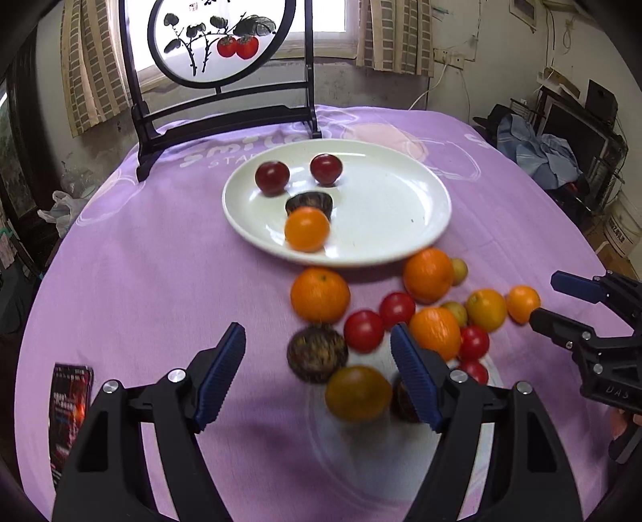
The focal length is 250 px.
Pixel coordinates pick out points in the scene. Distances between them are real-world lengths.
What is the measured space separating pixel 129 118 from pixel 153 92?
172 millimetres

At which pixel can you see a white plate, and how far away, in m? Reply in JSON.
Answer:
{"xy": [381, 201], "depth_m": 0.278}

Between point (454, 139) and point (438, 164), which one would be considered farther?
point (454, 139)

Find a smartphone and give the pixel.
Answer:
(70,402)

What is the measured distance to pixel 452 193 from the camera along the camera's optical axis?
30.1 centimetres

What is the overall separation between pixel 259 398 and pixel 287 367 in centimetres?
3.1

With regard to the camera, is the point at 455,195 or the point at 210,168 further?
the point at 210,168

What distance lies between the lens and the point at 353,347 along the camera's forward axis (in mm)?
164

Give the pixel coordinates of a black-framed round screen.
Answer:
(217,40)

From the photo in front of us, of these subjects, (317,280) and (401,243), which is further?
(401,243)

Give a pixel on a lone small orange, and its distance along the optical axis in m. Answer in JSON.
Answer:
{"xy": [523, 304], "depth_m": 0.163}

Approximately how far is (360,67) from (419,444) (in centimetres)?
118.9

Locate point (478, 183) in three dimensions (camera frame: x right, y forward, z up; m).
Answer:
(0.259, 0.320, 0.131)

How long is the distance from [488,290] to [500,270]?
8.7 cm

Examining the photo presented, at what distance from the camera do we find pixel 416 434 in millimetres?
128

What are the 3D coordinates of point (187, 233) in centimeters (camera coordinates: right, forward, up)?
(-14.9, 25.4, 3.6)

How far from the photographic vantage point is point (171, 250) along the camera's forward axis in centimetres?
23.7

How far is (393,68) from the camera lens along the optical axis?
2.138ft

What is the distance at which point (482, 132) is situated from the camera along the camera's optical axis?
95.9cm

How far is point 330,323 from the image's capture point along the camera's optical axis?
0.558 ft

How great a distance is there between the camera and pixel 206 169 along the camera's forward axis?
13.30 inches
